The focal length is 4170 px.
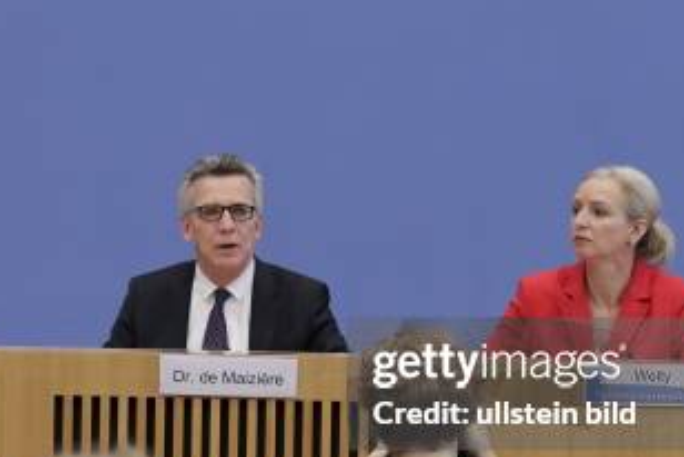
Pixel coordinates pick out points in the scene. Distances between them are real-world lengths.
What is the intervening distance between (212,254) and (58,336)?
317 centimetres

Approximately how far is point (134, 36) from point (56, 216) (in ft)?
2.12

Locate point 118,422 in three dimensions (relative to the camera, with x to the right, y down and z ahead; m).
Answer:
(-0.53, 0.46, 9.84)

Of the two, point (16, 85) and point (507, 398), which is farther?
point (16, 85)

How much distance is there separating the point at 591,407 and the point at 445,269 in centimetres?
403

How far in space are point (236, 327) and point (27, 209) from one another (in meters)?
3.17

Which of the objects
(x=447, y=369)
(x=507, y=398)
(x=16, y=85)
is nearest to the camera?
(x=447, y=369)

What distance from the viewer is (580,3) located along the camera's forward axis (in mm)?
13716

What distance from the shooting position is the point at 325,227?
44.8 feet

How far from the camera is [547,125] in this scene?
1375 cm

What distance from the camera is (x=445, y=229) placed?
13.8 meters

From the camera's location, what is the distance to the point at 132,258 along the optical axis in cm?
1373

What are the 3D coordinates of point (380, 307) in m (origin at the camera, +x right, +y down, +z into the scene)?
(0.13, 0.26, 13.62)

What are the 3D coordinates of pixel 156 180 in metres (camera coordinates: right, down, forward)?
(-0.61, -0.16, 13.68)

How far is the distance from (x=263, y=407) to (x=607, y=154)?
4.09m

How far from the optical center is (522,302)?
10619 mm

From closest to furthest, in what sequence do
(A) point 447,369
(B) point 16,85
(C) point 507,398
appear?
(A) point 447,369, (C) point 507,398, (B) point 16,85

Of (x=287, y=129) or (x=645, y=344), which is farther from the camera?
(x=287, y=129)

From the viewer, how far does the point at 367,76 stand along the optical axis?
13696 mm

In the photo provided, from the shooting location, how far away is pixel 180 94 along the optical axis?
1366cm

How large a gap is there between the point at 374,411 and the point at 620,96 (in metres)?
5.10

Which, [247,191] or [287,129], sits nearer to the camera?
[247,191]

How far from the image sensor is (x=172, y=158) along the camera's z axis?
13670mm
